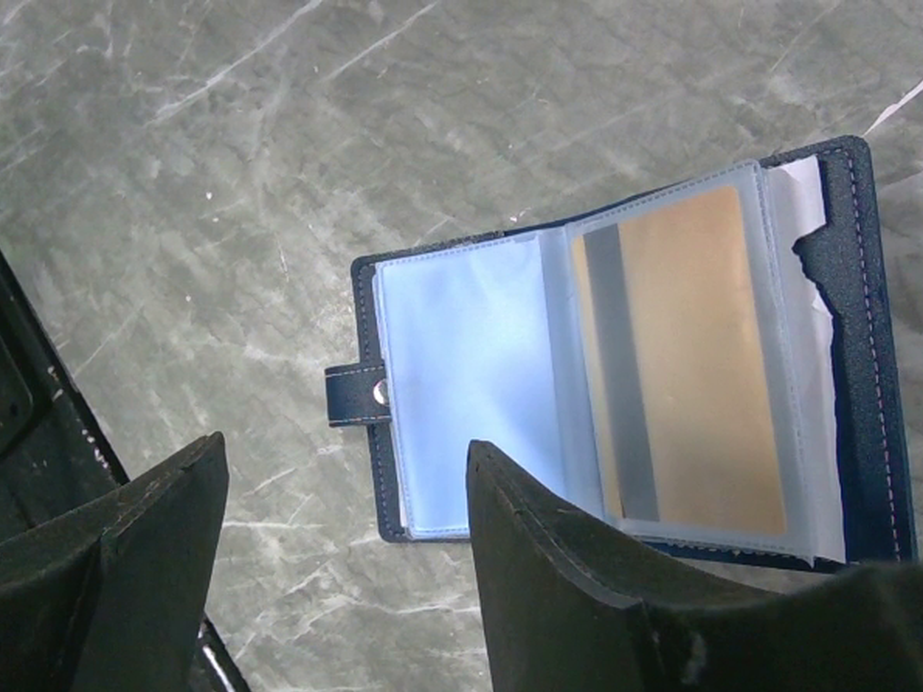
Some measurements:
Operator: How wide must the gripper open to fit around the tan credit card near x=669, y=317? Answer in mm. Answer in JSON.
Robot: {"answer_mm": 48}
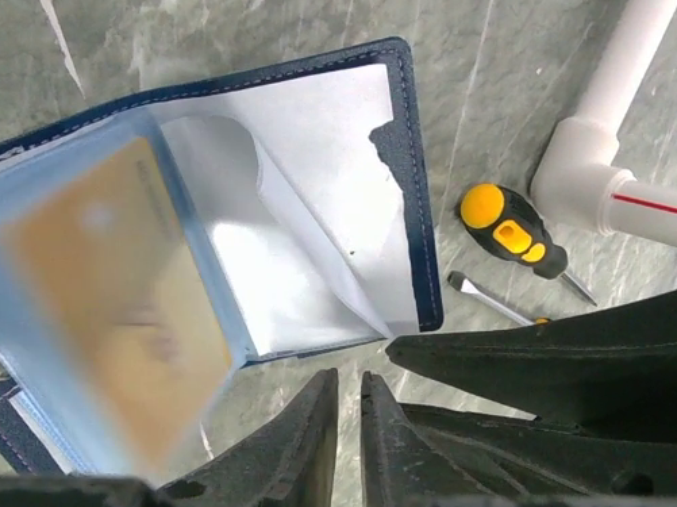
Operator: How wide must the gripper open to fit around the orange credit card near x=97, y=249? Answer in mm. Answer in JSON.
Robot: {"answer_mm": 47}
